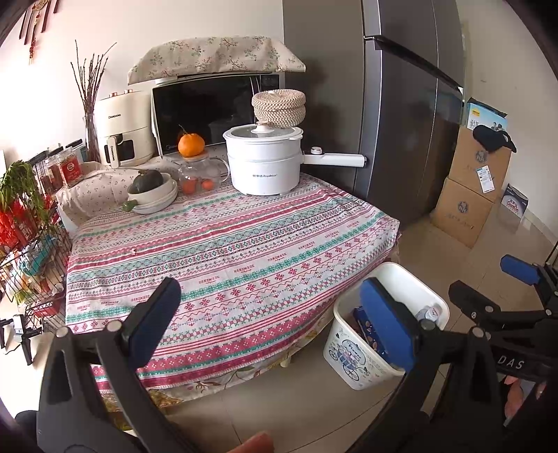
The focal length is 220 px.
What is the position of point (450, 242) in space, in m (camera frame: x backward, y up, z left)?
(-0.844, -0.122, -0.966)

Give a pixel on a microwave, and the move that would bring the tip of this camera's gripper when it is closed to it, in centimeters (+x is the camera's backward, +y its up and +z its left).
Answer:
[216,111], offset (-50.2, 39.2, 17.6)

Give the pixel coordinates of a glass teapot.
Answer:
(200, 174)

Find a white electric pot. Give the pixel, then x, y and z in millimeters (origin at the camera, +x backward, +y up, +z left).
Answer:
[264,163], at (-540, 144, 13)

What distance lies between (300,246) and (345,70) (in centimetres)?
59.4

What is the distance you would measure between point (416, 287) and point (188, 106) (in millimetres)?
813

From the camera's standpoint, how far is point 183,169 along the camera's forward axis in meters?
0.613

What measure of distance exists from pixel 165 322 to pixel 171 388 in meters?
0.254

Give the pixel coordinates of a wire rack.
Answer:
(24, 244)

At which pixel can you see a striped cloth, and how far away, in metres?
(227,251), 0.440 metres

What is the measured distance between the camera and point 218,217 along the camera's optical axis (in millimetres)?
539

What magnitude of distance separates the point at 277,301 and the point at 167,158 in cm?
64.4

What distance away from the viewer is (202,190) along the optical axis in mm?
661

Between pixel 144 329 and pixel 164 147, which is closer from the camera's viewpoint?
pixel 144 329

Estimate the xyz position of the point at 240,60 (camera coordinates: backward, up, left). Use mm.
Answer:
(-543, 510, 94)

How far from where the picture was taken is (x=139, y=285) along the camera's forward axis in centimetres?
34.6

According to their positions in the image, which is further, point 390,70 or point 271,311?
point 390,70

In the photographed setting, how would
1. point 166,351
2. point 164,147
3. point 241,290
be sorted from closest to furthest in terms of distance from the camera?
point 166,351 < point 241,290 < point 164,147

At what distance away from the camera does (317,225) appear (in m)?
0.499

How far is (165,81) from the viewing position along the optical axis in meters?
0.508

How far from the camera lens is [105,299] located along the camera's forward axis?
306mm

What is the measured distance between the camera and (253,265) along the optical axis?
404 millimetres
